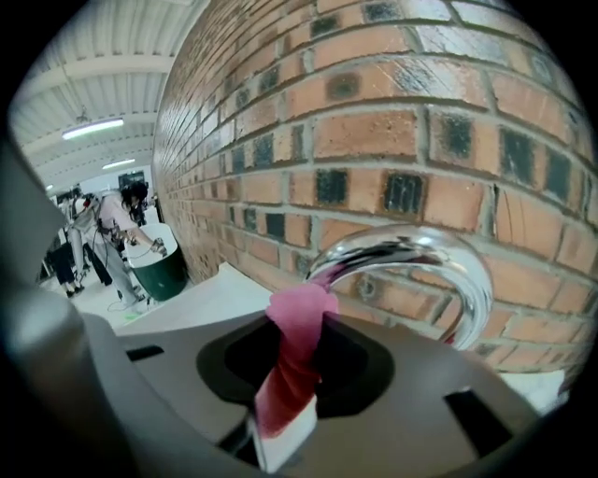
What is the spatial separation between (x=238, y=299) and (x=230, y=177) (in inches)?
11.83

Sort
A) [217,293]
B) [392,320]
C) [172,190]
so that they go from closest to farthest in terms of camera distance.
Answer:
1. [392,320]
2. [217,293]
3. [172,190]

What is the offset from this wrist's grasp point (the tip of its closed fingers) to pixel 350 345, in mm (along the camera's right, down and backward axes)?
(34, 4, 47)

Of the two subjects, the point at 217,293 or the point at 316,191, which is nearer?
the point at 316,191

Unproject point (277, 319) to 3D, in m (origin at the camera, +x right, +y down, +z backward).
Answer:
(-0.014, 0.055, -0.085)

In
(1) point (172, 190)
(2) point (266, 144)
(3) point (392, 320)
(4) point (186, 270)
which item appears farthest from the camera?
(4) point (186, 270)

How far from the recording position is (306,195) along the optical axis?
7.26 inches

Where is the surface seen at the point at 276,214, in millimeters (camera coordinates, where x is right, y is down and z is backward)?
(-37, -38, -229)

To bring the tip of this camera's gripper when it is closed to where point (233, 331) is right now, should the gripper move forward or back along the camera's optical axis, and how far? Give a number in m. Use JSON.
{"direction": "back", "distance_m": 0.046}

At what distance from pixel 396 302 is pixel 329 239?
0.404ft

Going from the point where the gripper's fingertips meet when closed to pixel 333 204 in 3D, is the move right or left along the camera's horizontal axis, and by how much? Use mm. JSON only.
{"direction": "right", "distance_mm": 49}

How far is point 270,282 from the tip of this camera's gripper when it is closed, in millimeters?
215

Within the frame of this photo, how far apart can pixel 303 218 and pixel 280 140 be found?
11.9 cm

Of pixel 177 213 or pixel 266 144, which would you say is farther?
pixel 177 213

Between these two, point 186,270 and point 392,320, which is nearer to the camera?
point 392,320

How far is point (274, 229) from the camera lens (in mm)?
243

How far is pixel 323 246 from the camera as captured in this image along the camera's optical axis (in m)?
0.192

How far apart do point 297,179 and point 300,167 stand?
0.017 metres

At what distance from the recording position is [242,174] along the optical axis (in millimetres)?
251

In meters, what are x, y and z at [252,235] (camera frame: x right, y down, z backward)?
(-0.097, -0.002, -0.290)

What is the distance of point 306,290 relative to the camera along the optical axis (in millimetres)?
95

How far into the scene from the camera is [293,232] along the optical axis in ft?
0.714

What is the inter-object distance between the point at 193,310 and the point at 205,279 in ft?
2.183

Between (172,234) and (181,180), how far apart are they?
140.8 cm

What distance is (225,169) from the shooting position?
28.4 cm

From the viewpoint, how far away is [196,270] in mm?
959

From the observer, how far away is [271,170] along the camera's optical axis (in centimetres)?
20.6
